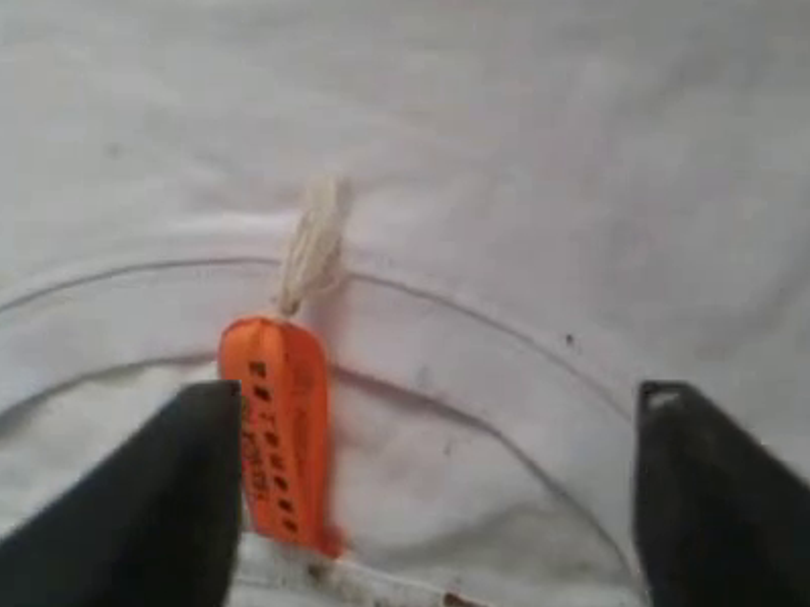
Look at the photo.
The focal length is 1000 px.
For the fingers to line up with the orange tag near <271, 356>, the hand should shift 29 mm to the left.
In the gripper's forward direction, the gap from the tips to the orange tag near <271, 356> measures 45 mm.
